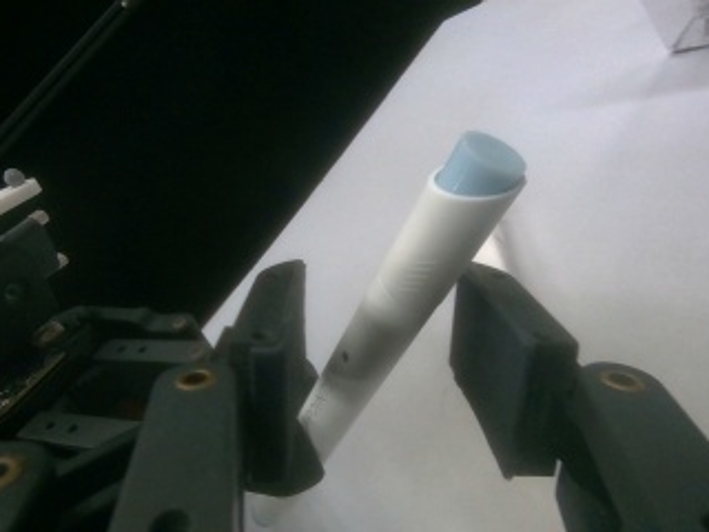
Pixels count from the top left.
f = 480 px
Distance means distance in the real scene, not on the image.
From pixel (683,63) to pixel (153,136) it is 106 centimeters.
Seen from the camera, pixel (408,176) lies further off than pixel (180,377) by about 32 centimeters.
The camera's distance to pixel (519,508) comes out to 17 centimeters.
